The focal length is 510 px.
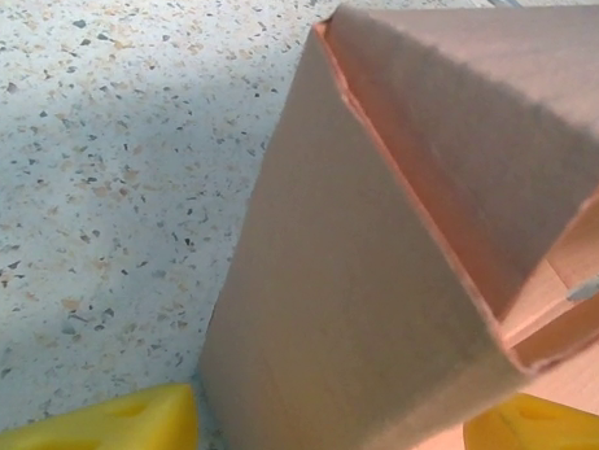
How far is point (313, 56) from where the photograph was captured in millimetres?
62

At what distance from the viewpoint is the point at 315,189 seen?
0.07 metres

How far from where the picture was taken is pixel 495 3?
1.013 ft

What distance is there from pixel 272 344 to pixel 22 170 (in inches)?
4.01

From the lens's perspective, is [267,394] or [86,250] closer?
[267,394]

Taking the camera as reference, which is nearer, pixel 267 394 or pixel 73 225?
pixel 267 394

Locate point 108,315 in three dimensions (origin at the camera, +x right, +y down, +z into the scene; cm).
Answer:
(-5.0, 2.4, 13.5)

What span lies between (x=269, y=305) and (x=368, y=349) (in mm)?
27

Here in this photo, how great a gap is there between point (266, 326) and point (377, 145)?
0.04 m

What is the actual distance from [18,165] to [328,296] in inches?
4.68

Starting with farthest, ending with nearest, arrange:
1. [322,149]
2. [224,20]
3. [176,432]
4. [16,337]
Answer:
[224,20]
[16,337]
[176,432]
[322,149]

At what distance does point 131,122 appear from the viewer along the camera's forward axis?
16.8 centimetres

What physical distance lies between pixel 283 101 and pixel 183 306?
94mm

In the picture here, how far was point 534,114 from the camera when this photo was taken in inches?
1.65

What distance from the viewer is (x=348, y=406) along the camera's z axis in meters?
0.07

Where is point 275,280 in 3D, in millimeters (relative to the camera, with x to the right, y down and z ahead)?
(-4, 9, 82)

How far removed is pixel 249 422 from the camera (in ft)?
0.35

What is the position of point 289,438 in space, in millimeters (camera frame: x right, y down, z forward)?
(-2, 38, 89)

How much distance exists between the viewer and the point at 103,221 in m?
0.15

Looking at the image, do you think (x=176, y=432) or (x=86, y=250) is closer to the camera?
(x=176, y=432)

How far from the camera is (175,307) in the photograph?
0.14 meters

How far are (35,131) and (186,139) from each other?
4.5 cm

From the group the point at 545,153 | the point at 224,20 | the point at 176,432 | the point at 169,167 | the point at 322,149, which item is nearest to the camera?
the point at 545,153
